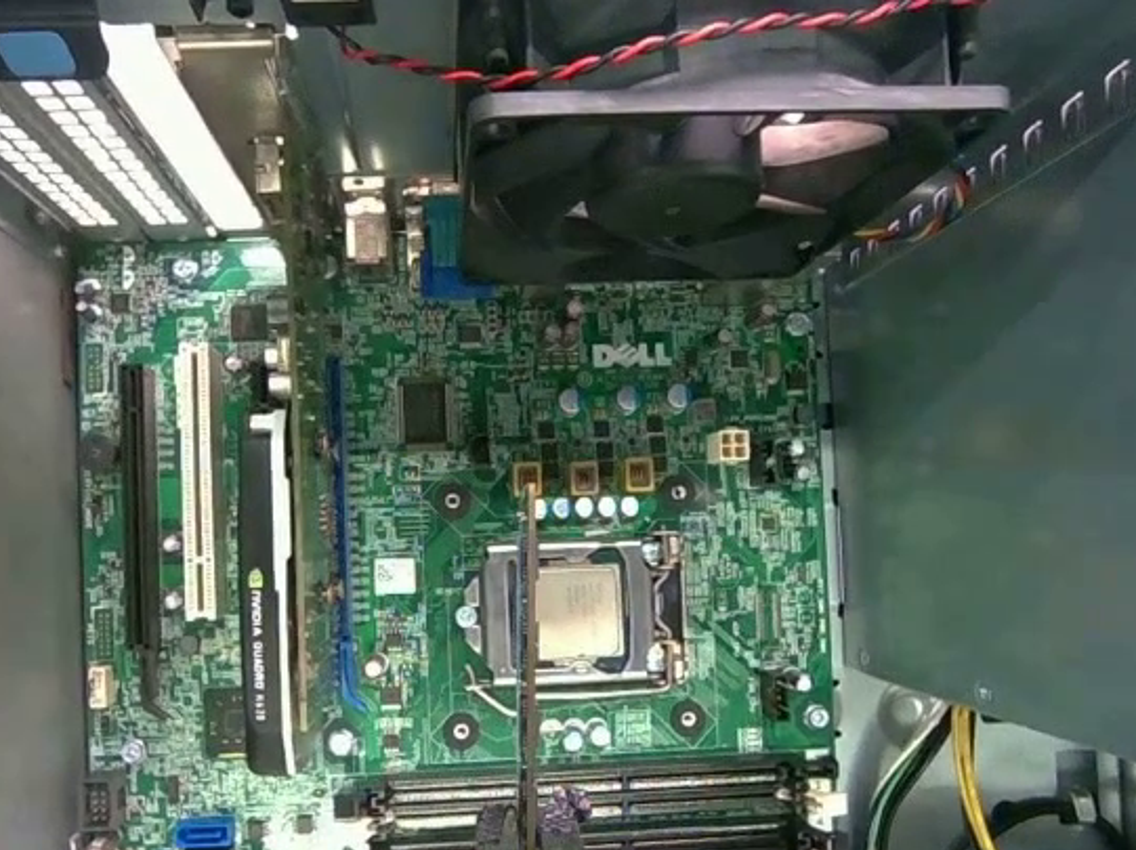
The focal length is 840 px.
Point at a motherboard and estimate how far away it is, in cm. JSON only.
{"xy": [318, 450], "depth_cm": 22.4}
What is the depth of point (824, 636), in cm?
27.8
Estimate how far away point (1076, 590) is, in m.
0.180
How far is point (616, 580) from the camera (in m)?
0.269
